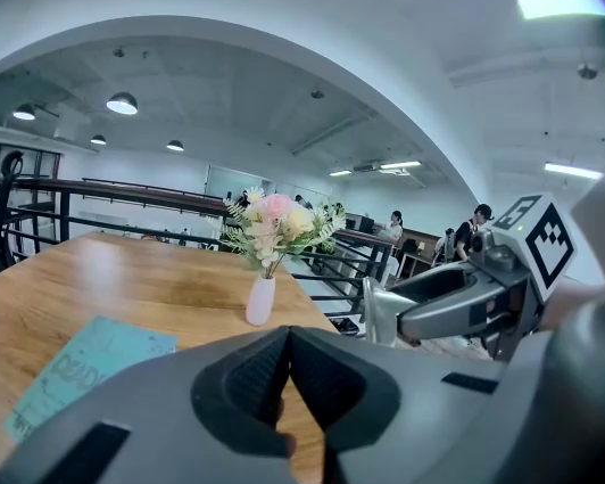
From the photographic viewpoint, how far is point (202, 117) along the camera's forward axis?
11.731ft

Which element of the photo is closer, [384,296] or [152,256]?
[384,296]

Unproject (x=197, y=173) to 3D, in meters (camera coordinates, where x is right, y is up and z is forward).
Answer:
(-3.249, 2.154, 4.552)

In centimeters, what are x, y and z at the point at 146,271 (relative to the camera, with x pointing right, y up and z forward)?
(-49.3, -9.7, 41.5)

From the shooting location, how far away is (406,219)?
464.6cm

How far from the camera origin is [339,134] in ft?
12.53

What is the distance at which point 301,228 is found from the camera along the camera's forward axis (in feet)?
0.78

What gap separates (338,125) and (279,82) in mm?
1603

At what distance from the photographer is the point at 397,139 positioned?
330.5cm

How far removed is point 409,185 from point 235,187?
5440mm

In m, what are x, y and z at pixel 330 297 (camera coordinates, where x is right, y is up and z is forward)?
(0.235, -0.461, 1.387)

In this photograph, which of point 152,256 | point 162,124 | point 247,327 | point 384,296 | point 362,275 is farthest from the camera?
point 162,124

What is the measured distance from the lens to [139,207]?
3176mm

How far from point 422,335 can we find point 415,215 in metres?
5.40

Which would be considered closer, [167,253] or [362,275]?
[167,253]

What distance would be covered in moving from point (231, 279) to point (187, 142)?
5555 millimetres

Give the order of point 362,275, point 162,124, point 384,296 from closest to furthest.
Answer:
point 384,296
point 362,275
point 162,124

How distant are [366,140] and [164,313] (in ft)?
15.60

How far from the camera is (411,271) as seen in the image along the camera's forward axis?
14.396 feet

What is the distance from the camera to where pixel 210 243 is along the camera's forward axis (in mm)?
958

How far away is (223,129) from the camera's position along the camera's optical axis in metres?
4.24

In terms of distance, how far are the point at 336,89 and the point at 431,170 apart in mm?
3343

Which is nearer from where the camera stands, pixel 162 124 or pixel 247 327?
pixel 247 327
